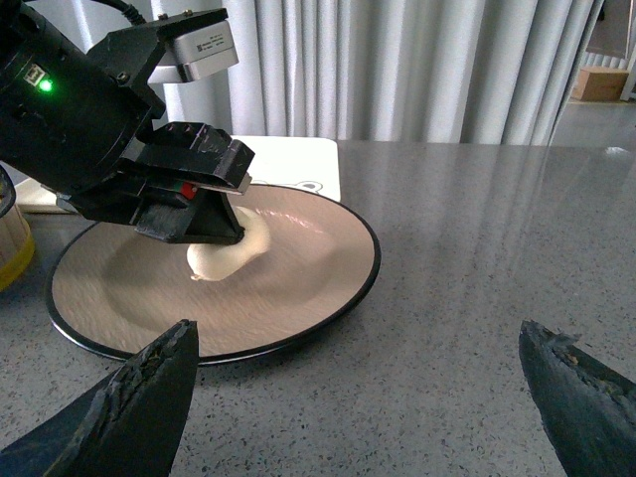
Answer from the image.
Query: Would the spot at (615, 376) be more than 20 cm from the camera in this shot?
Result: no
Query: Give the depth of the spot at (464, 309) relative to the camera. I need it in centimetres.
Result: Close to 30.2 cm.
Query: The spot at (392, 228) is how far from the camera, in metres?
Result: Around 0.417 m.
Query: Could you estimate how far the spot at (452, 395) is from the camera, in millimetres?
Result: Maybe 232 mm.
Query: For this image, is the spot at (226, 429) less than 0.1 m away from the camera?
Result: no
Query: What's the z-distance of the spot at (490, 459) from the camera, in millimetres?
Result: Depth: 198 mm.
